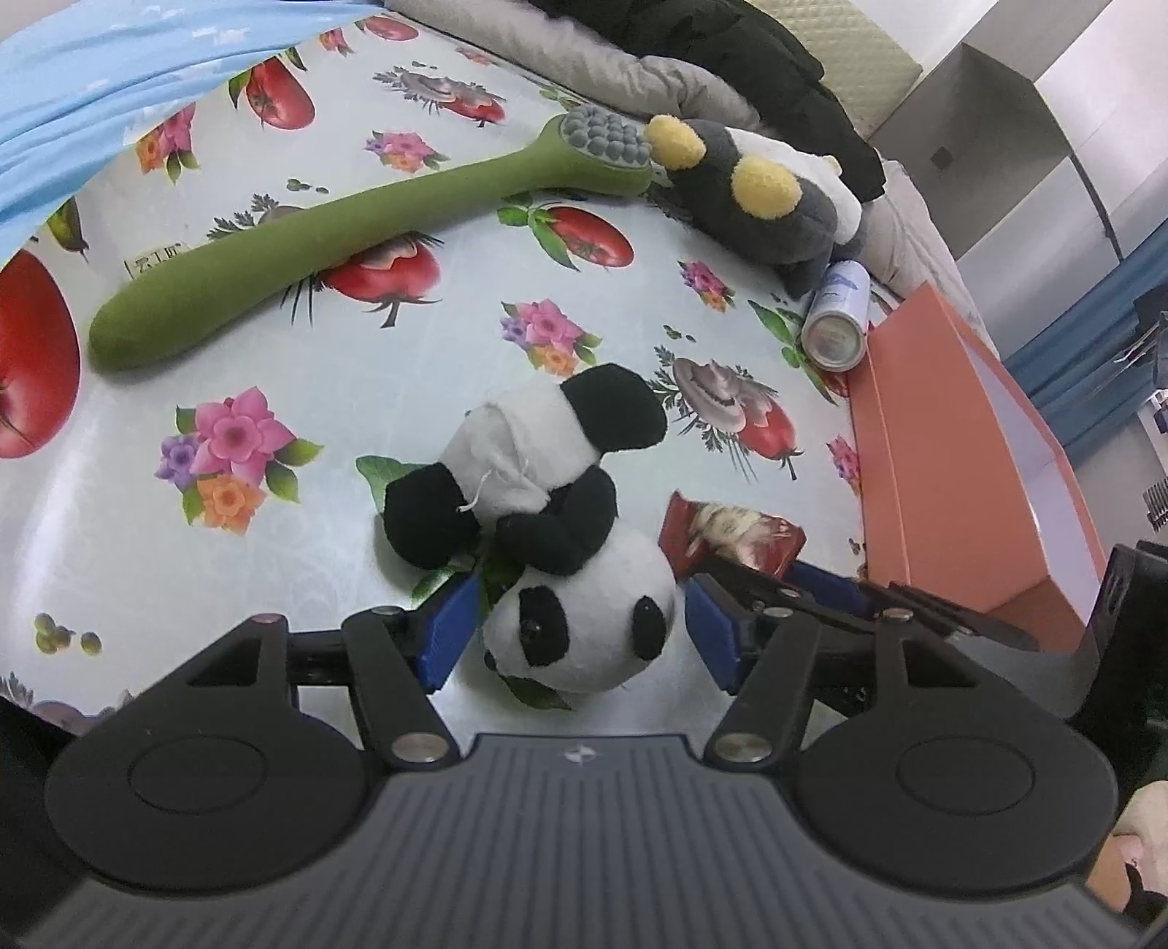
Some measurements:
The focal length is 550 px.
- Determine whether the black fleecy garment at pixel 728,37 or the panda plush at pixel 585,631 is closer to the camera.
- the panda plush
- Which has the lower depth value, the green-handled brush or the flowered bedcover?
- the flowered bedcover
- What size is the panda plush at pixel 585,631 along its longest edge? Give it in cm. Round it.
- 6 centimetres
